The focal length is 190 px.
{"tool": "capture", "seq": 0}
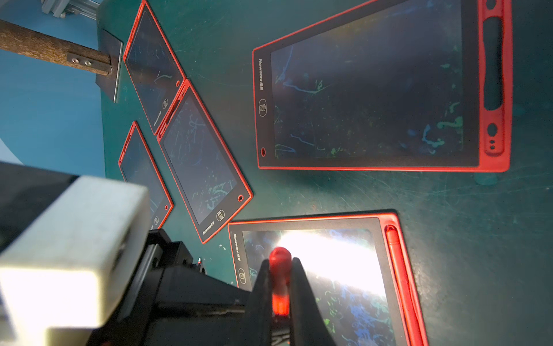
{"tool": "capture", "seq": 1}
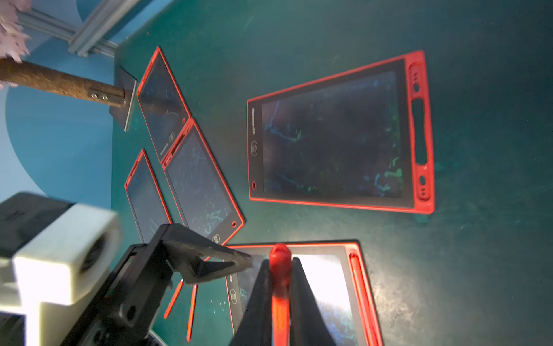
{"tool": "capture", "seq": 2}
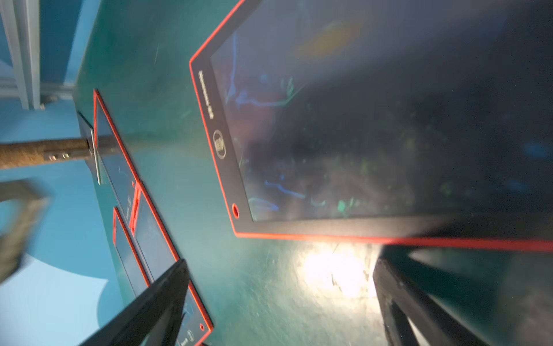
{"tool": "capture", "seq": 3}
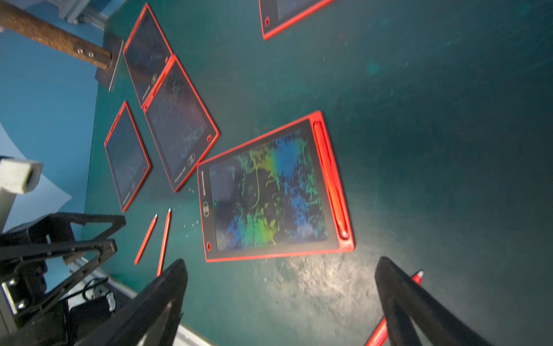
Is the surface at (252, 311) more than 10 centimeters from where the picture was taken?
Yep
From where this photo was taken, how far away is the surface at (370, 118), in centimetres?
20.2
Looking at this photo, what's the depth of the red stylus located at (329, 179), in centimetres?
21.7
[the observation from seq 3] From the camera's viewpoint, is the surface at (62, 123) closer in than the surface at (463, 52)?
Nope
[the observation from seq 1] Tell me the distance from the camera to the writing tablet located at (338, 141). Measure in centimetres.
22.8
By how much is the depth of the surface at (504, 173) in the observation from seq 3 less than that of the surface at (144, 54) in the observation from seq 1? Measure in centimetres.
35.3
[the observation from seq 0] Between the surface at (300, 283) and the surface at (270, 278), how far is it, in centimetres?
1.5
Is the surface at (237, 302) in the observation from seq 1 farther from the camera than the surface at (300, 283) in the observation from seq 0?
Yep
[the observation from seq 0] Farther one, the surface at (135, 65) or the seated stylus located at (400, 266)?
surface at (135, 65)
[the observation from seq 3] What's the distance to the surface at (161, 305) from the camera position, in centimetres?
7.6
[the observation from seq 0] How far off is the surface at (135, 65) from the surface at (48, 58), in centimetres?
17.6
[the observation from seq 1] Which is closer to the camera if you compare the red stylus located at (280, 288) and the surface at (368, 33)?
red stylus located at (280, 288)
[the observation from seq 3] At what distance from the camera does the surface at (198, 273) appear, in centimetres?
30.8
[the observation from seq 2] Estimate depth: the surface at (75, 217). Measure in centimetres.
56.0
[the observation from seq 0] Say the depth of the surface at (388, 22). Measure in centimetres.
17.1
